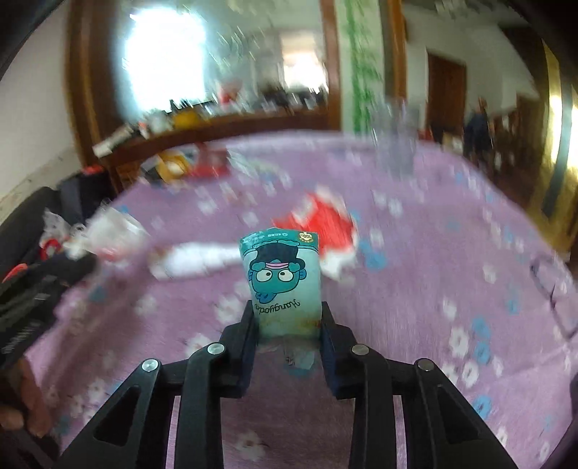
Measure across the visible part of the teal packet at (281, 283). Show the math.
Real size ≈ 3.4 cm
Endpoints: (249, 284), (320, 282)
Size in pixels = √((320 - 249)² + (284 - 282)²) = 71 px
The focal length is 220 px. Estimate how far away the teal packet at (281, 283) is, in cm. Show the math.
Depth = focal length · real size / size in pixels = 220 · 3.4 / 71 = 10.5 cm
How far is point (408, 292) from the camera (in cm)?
18.0
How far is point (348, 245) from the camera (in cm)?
22.6
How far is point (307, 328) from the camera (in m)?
0.096
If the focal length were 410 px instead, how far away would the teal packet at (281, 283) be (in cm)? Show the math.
Depth = focal length · real size / size in pixels = 410 · 3.4 / 71 = 19.6 cm
